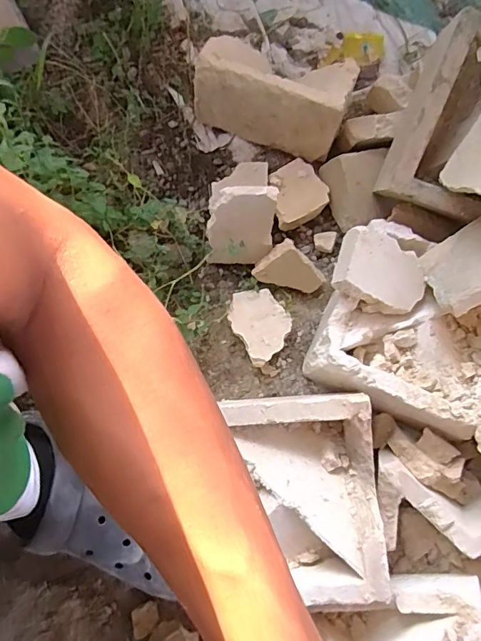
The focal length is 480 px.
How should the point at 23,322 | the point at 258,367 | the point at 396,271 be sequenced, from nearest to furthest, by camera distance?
1. the point at 23,322
2. the point at 396,271
3. the point at 258,367

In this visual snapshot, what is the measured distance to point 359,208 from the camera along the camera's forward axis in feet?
2.106

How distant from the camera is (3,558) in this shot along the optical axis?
562 millimetres

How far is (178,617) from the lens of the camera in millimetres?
539

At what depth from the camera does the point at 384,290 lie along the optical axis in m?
0.524

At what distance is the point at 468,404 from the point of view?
510 millimetres

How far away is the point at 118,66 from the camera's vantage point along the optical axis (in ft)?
2.214

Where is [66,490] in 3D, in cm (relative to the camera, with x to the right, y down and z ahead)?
(-14.7, 14.4, 40.8)

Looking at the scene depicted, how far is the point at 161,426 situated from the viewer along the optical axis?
7.66 inches

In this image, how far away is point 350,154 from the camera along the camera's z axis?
0.633 meters

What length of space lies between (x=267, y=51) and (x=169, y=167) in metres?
0.241

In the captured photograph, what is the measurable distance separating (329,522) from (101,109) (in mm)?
614

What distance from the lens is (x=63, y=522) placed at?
0.398 meters

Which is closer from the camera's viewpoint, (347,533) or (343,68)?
(347,533)

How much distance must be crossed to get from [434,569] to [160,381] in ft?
1.740

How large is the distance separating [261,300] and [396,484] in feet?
0.852

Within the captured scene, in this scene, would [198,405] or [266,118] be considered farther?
[266,118]

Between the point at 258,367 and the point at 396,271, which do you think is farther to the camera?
the point at 258,367

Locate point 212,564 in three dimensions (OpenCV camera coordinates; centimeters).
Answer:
(-1.1, 9.3, 18.2)

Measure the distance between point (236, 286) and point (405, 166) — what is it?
0.815ft

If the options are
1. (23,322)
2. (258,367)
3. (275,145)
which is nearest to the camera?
(23,322)

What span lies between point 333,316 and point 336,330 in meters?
0.016

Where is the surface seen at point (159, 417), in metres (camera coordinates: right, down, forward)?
(-0.033, 0.040, 0.195)
